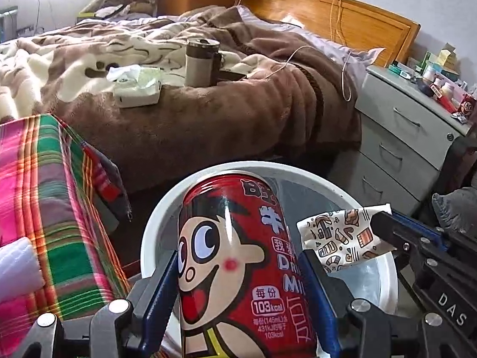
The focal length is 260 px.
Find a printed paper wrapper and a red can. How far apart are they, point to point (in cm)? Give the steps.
Printed paper wrapper: at (341, 237), depth ≈ 19.2 cm
Red can: at (245, 317), depth ≈ 7.6 cm
Difference across the image ≈ 7.8 cm
Depth difference = 19.2 - 7.6 = 11.6 cm
Straight-line distance = √(difference across the image² + depth difference²) = √(7.8² + 11.6²) = 14.0 cm
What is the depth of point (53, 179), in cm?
23.0
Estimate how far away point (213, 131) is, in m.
0.57
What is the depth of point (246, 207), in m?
0.11
